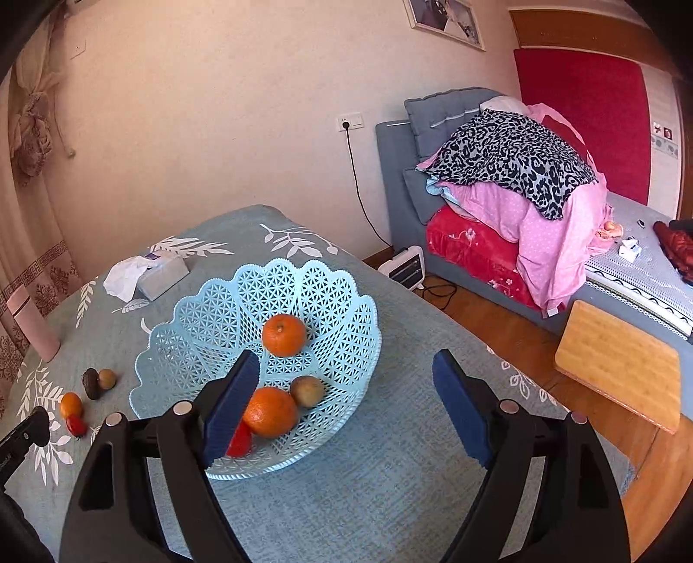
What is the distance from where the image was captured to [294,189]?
1260 millimetres

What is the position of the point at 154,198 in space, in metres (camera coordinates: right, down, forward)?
(-0.811, -0.370, 0.894)

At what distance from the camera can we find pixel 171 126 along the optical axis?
809mm

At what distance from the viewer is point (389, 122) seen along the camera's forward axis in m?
1.335

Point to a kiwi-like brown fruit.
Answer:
[306, 391]

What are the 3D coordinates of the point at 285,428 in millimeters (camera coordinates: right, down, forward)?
(-40, 98, 160)

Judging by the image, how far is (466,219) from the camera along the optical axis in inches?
47.90

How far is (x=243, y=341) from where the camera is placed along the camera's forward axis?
0.858ft

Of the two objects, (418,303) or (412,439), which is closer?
(412,439)

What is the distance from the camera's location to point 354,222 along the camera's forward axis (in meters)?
1.537

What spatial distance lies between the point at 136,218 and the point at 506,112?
1.998 m

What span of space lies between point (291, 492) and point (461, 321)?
123.5cm

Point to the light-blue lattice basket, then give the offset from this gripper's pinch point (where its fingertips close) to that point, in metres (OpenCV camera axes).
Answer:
(208, 321), offset (-0.144, 0.003, 0.127)

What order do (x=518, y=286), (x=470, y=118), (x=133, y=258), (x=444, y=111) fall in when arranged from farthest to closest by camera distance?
(x=470, y=118) → (x=444, y=111) → (x=518, y=286) → (x=133, y=258)

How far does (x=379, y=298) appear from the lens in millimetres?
276

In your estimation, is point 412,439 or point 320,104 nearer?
point 412,439

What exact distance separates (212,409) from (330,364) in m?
0.155

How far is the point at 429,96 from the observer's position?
4.005ft

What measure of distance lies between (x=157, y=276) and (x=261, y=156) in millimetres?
939
